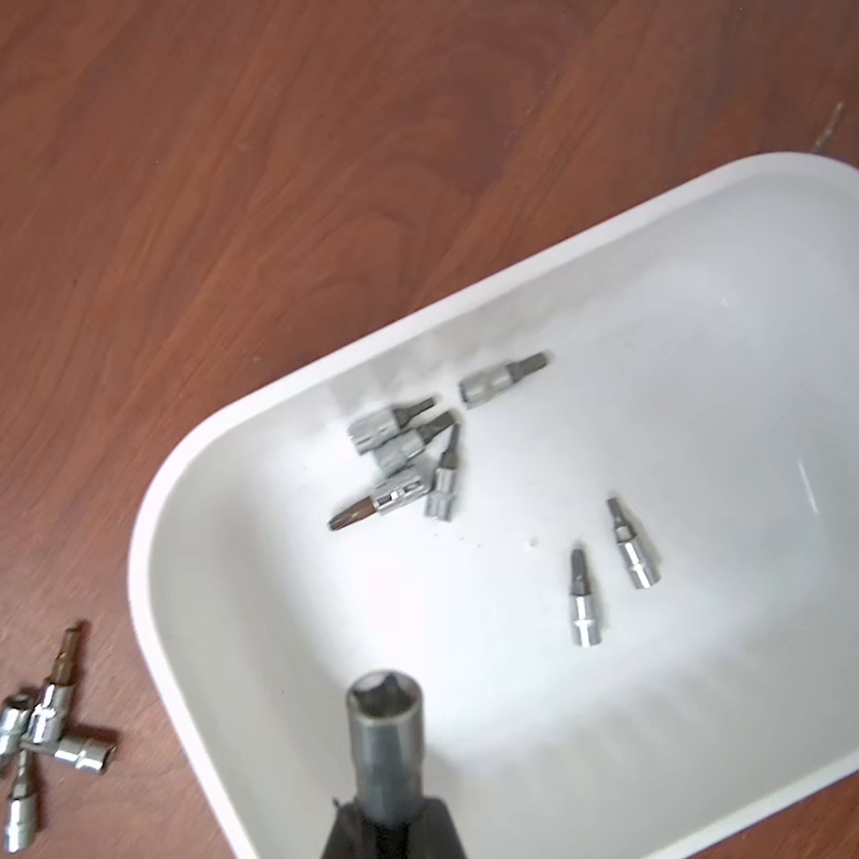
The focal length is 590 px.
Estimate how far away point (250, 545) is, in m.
0.225
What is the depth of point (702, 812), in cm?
17.8
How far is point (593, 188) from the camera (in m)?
0.228
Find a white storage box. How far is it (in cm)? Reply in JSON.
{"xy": [768, 532], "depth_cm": 23.6}
